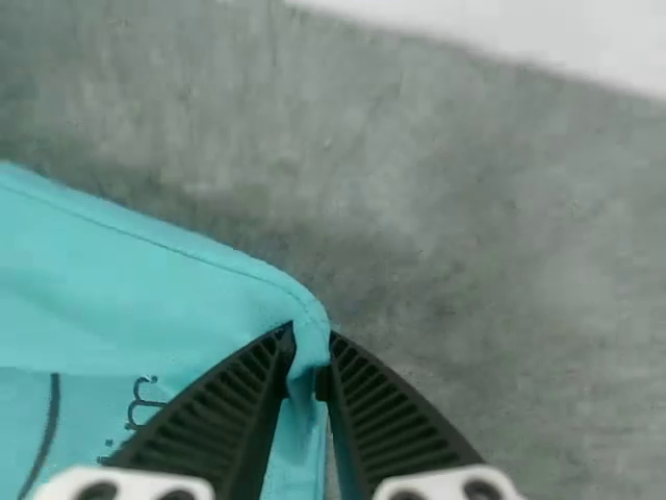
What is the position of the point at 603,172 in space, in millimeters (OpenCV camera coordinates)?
(135, -40, 244)

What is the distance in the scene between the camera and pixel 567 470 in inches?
8.00

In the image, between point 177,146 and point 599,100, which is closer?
point 177,146

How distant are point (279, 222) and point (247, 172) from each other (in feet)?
0.09

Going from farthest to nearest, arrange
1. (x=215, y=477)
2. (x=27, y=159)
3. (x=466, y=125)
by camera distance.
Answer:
(x=466, y=125) > (x=27, y=159) > (x=215, y=477)

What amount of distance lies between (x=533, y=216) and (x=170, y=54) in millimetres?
191

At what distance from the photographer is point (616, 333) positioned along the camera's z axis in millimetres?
222

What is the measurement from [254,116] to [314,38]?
0.06 metres

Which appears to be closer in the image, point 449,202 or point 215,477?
point 215,477

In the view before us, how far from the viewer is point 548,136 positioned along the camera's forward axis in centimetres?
24.4

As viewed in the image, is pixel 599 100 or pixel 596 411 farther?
pixel 599 100

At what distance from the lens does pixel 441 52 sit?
24.8cm

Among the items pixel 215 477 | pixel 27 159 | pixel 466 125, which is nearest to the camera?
pixel 215 477

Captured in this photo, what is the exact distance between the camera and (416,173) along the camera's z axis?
22.8cm

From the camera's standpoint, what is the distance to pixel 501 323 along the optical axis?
0.21 metres

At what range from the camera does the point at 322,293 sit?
20.6 cm

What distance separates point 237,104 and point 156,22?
57 mm

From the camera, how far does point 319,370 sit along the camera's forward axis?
124 mm

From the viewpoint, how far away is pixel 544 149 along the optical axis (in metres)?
0.24

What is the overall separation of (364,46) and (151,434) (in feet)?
0.70

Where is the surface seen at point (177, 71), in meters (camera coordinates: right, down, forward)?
(-0.078, -0.084, 0.222)

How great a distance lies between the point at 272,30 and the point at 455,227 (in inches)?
5.27

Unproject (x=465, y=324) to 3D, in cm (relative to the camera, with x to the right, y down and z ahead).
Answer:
(5.6, 3.3, 21.2)
